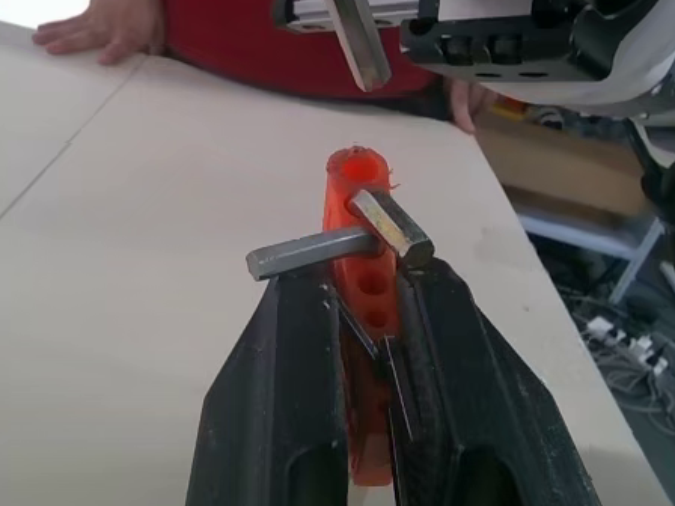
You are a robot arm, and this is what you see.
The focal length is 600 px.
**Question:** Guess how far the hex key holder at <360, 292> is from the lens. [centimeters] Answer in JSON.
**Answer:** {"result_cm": 8.8}

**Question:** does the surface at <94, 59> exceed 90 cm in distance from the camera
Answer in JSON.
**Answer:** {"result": false}

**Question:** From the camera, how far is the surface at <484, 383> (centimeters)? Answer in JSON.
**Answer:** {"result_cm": 6.8}

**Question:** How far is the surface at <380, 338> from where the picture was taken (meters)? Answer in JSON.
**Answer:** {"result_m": 0.082}

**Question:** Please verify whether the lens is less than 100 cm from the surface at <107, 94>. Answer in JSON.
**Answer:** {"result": true}

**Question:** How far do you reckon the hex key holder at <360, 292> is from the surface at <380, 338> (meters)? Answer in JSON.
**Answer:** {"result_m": 0.008}

